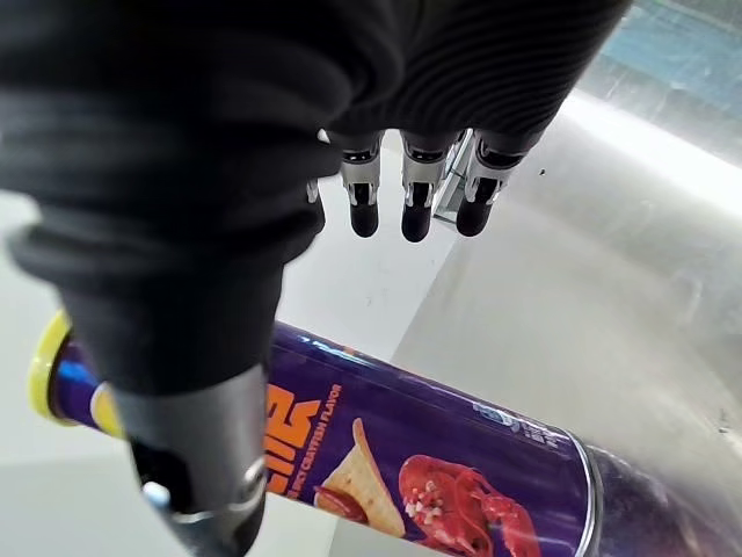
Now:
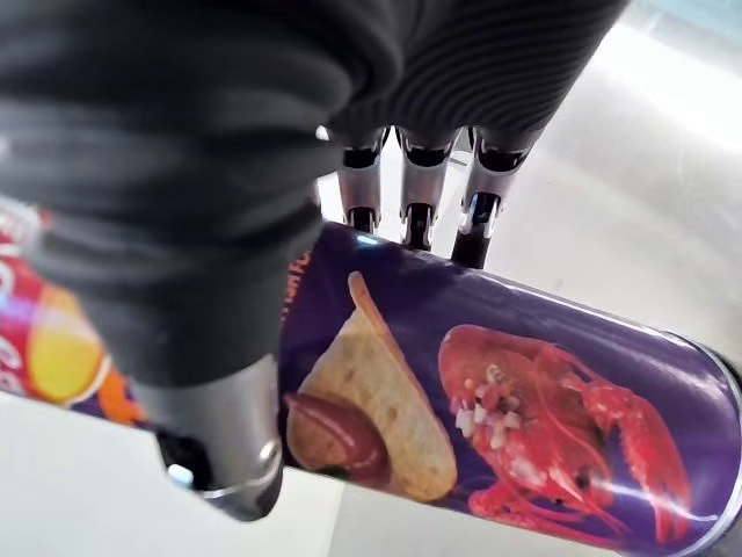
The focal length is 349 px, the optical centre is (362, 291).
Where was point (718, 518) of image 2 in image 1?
out of view
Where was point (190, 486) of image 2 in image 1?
on the gripper
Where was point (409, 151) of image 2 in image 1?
on the gripper
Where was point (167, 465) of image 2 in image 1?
on the gripper
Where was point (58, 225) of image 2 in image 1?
on the gripper
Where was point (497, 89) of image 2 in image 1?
on the gripper
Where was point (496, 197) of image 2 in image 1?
on the gripper
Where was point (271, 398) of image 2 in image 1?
on the gripper
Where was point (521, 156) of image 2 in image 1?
on the gripper
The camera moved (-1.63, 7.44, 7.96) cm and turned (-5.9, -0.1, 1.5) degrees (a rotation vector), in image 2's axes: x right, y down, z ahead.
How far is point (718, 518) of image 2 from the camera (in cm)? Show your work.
In image 1: out of view, so can't triangulate
Depth by eye ≈ 10.1 cm
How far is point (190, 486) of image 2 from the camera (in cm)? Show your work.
In image 1: it moves with the camera, so can't triangulate
Depth by eye ≈ 7.2 cm
